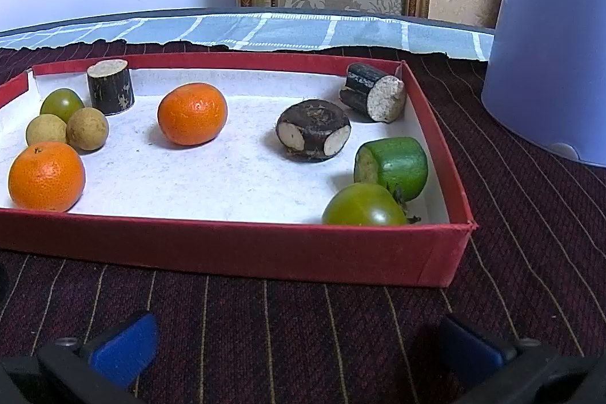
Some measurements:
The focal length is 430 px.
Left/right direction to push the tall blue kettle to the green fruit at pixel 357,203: left.
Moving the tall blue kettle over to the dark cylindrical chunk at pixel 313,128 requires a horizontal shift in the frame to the left.
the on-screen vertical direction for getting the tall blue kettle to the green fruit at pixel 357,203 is down
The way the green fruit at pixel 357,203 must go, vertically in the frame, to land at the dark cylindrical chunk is up.
